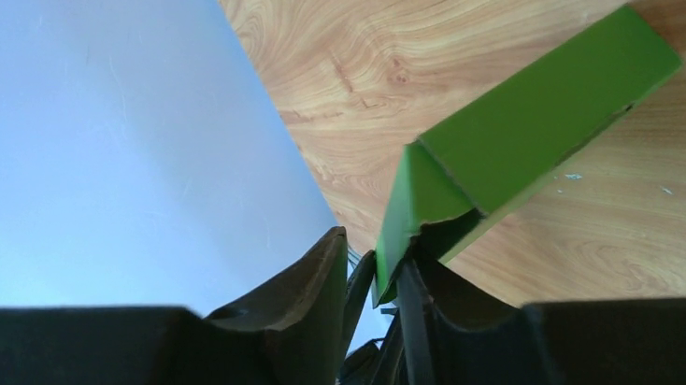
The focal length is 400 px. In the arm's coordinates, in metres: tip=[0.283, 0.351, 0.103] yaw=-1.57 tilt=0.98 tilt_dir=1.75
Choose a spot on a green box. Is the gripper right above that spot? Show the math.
Green box: pixel (478, 163)
Spot straight below the gripper: (534, 128)
Error right in the image: about 0.024 m (measured parallel to the ground, though from here the point appears left of the landing spot)
Error up in the image: about 0.059 m (measured parallel to the ground, though from here the point appears below the landing spot)
Image right, in the arm's axes = (cos(yaw), sin(yaw)) = (cos(-1.57), sin(-1.57)) = (0.001, -1.000)
Image up, in the arm's axes = (-sin(yaw), cos(yaw)) = (1.000, 0.001)
Move = error right * image right + error up * image up = 0.024 * (0.001, -1.000) + 0.059 * (1.000, 0.001) = (0.059, -0.024) m
Goal = tip + move = (0.283, 0.351) + (0.059, -0.024) = (0.342, 0.327) m
Length of the move = sqrt(0.059^2 + (-0.024)^2) = 0.064 m
Lined up (within 0.02 m)? 0.064 >= 0.02, so no
